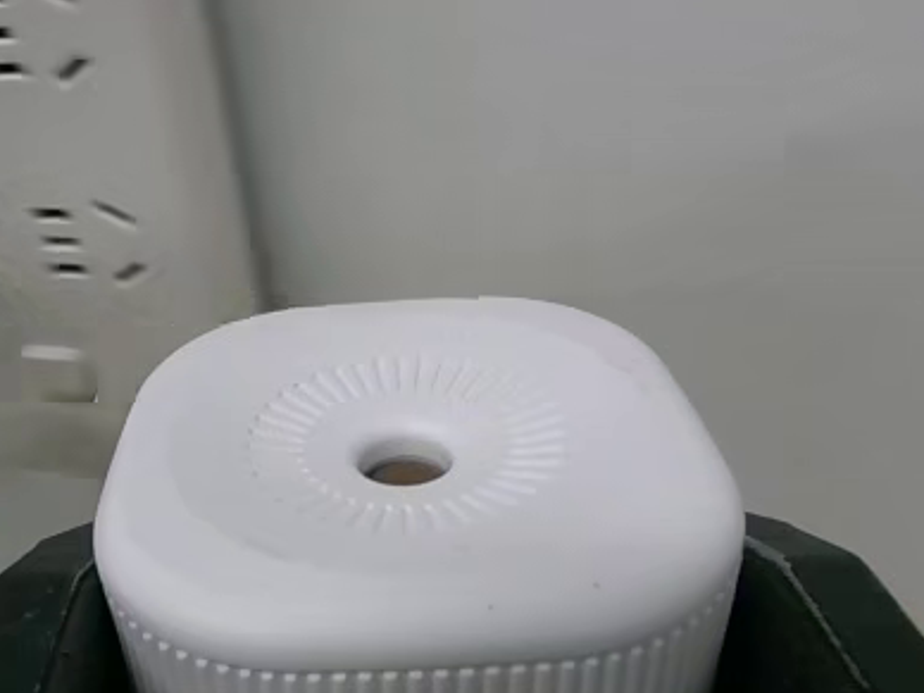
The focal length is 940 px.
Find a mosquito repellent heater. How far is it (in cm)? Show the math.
Pixel: (417, 541)
Edges: (127, 653), (715, 653)
Size in the image = 715 - 127 = 588 px
Actual size ≈ 4.7 cm
Distance from the camera = focal length * actual size / size in the image = 940 * 4.7 / 588 = 7.5 cm
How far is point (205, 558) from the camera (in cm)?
7.2
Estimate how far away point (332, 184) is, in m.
0.208
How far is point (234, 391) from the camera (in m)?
0.096
